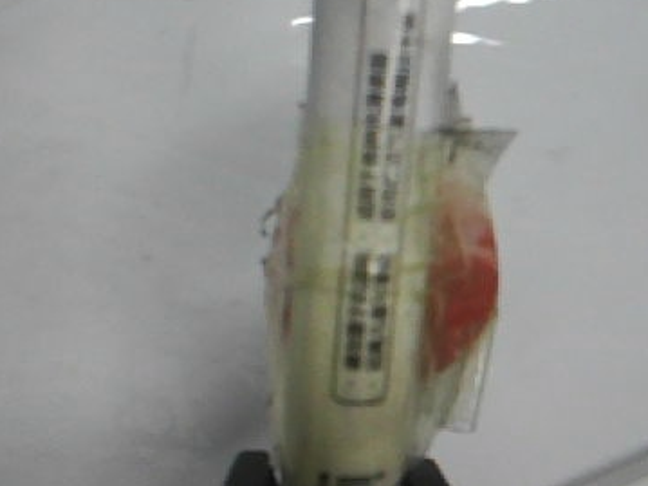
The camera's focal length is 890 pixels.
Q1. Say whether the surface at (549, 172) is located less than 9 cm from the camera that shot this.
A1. no

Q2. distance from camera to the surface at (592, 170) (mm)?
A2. ~193 mm

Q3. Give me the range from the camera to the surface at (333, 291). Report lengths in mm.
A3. ~91 mm

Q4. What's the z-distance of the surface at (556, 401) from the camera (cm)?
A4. ~21.0 cm

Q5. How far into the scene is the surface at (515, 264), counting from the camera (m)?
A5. ~0.197 m

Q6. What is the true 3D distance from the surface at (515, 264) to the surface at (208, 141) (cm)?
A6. ~7.3 cm

